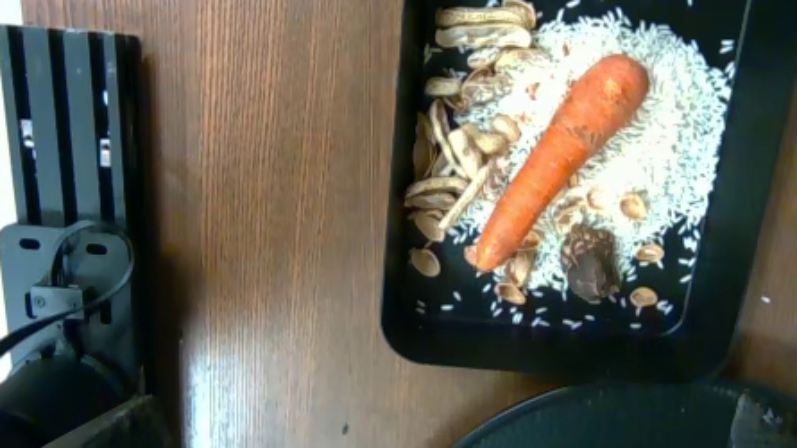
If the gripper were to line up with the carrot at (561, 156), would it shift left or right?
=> right
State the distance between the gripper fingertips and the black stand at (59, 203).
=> ~0.302 metres
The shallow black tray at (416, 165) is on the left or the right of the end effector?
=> left
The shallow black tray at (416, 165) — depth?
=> ~0.323 metres
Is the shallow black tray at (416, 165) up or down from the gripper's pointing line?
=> down
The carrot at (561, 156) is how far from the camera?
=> ~0.294 metres
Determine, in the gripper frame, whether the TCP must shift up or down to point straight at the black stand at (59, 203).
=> down
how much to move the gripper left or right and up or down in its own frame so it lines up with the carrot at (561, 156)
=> right by 0.054 metres, down by 0.028 metres
